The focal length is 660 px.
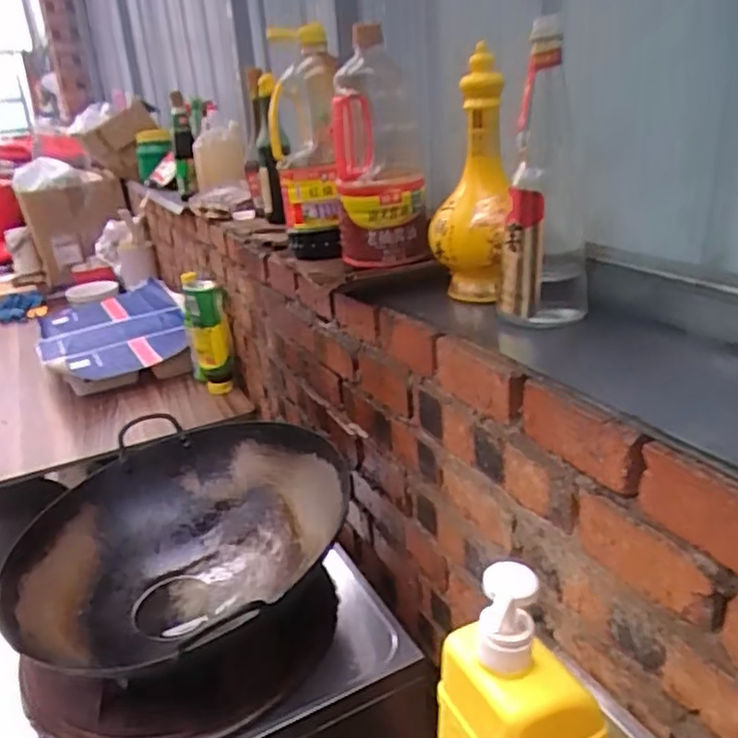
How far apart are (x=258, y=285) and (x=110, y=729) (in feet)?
2.27

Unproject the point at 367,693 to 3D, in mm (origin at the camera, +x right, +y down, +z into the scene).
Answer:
(-2, 390, 793)

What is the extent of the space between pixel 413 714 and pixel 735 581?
553 mm

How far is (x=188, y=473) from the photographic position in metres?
1.03

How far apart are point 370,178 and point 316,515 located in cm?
44.0

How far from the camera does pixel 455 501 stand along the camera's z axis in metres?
0.68

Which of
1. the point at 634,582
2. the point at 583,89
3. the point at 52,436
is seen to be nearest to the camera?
the point at 634,582

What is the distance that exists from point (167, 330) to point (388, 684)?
1.11 m

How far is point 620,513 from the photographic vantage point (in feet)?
1.54

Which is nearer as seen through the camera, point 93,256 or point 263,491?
point 263,491

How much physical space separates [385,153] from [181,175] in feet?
3.53

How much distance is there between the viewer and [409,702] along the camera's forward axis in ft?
2.70

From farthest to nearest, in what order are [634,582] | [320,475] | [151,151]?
[151,151]
[320,475]
[634,582]

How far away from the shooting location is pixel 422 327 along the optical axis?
68.5cm

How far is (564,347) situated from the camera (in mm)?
588

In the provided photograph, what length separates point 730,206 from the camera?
1.840 ft

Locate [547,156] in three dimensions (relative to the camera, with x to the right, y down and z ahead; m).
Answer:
(0.168, -0.200, 0.621)

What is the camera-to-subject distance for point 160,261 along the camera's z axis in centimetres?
200.9

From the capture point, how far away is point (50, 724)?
73.1 centimetres

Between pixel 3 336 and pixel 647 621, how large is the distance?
2045mm

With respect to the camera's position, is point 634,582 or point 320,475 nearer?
point 634,582

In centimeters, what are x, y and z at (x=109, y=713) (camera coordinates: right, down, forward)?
(-28.6, 37.9, 72.7)
